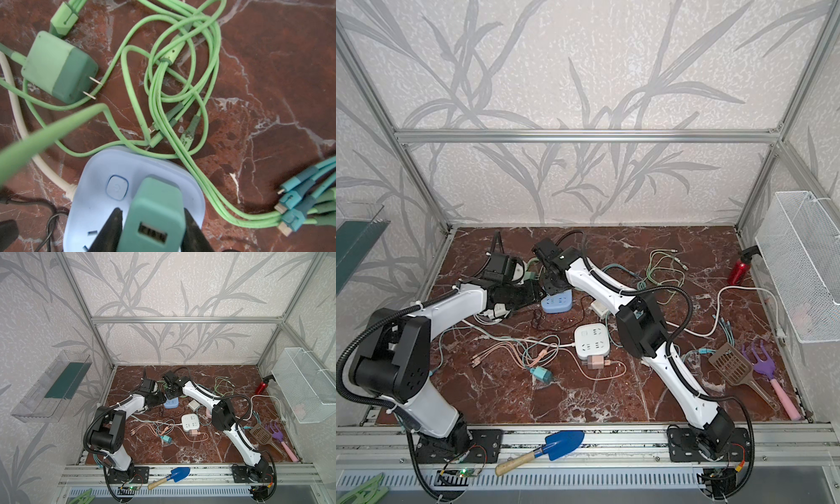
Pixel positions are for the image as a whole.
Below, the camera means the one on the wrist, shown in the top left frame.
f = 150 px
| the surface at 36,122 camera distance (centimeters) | 13 |
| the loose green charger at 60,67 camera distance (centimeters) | 11 |
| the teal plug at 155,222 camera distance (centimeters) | 7 |
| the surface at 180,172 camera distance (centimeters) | 11 |
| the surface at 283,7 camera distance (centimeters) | 15 |
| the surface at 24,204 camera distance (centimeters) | 13 |
